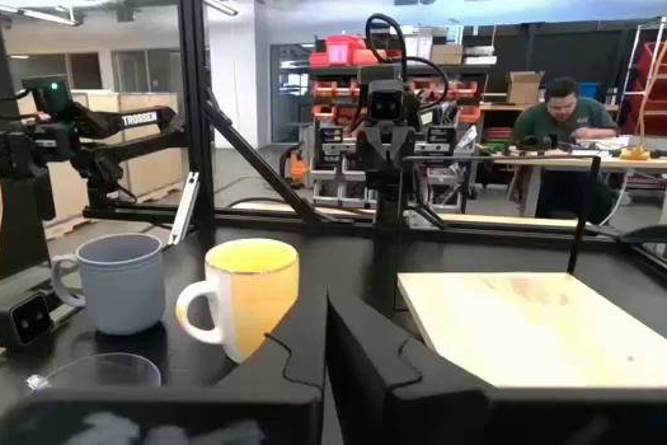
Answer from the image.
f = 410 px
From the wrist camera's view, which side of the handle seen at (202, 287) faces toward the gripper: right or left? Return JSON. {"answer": "right"}
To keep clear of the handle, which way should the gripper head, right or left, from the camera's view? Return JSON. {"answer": "right"}
